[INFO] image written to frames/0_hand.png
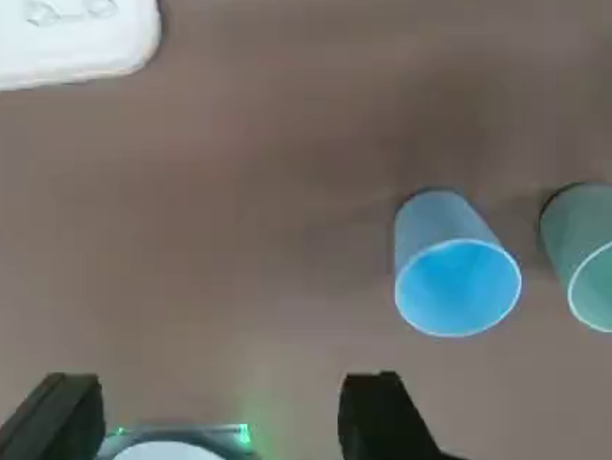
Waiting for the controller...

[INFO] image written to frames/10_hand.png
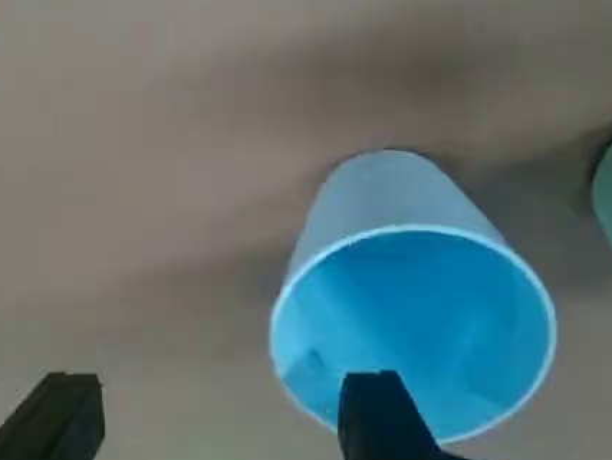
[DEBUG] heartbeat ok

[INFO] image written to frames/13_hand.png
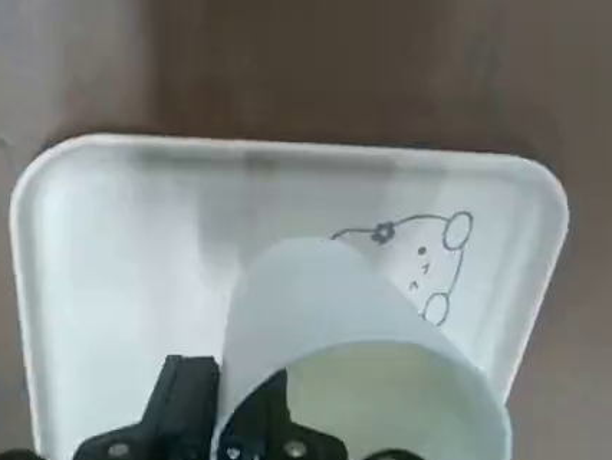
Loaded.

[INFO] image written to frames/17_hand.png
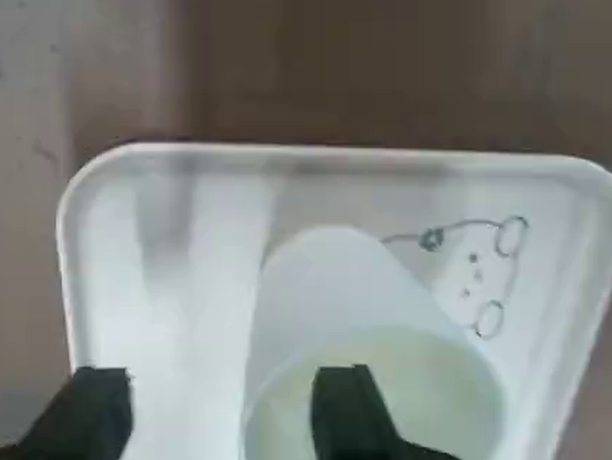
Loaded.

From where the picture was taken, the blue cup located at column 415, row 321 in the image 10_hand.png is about 20.6 cm away.
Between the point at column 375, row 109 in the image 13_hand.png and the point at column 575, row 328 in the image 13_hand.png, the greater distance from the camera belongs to the point at column 575, row 328 in the image 13_hand.png.
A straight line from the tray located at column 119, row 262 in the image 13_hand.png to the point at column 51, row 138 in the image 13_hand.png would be 5.5 cm long.
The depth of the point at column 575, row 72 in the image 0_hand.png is 36.3 cm.
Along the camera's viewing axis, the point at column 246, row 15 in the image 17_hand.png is 18.3 cm out.
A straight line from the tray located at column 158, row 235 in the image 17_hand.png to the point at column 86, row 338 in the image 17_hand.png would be 5.7 cm long.
